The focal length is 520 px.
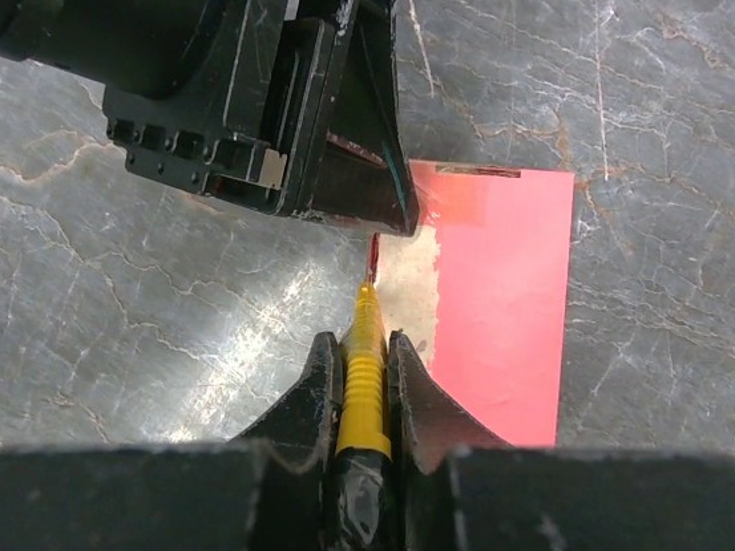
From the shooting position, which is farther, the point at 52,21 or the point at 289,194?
the point at 289,194

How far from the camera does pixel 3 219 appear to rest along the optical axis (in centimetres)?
26.2

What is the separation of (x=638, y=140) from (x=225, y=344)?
0.701ft

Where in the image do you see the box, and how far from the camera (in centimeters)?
(504, 311), 21.0 centimeters

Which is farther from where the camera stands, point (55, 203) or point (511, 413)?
point (55, 203)

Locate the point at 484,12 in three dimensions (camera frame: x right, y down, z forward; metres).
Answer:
(0.056, -0.125, 0.247)

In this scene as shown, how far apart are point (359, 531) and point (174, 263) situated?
7.99 inches

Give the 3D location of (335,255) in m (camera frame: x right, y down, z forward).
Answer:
(-0.015, -0.009, 0.244)

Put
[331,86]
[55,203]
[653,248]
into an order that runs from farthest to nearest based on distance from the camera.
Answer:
1. [55,203]
2. [653,248]
3. [331,86]

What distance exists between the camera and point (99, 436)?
0.815 feet

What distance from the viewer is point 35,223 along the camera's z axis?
0.260m

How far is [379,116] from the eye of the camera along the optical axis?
0.172 metres

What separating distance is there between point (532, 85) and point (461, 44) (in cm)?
3.9

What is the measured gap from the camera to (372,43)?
0.512 feet

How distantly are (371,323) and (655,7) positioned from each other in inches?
8.36

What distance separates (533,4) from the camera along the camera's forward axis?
0.245 meters

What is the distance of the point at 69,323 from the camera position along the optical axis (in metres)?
0.254

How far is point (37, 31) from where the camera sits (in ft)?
0.353

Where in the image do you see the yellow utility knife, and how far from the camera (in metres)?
(364,377), 0.112 metres
